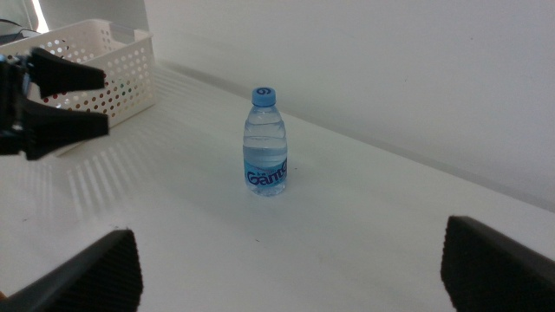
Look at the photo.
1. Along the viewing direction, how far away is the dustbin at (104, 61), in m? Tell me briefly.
The camera is separated from the dustbin at (104, 61) by 0.689m.
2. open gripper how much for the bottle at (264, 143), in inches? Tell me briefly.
Edge to edge, the bottle at (264, 143) spans 2.5in.
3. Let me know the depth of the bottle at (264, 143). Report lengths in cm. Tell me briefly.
The camera is separated from the bottle at (264, 143) by 54.9cm.
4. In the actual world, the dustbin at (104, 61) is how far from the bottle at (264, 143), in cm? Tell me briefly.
Between the dustbin at (104, 61) and the bottle at (264, 143), the distance is 35.0cm.
